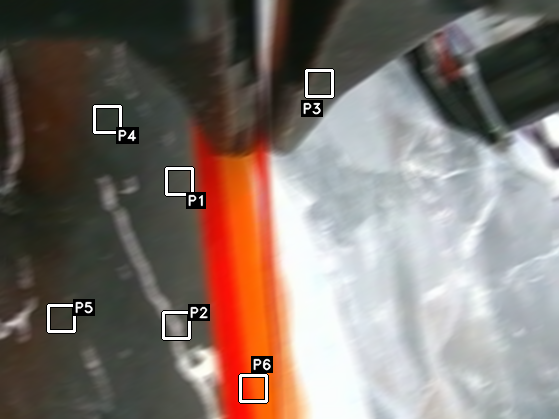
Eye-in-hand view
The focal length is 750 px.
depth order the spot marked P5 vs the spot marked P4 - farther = spot marked P4
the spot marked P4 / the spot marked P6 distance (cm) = 7.3
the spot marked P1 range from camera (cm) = 17.5
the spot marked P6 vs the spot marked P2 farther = spot marked P2
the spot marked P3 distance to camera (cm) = 10.3
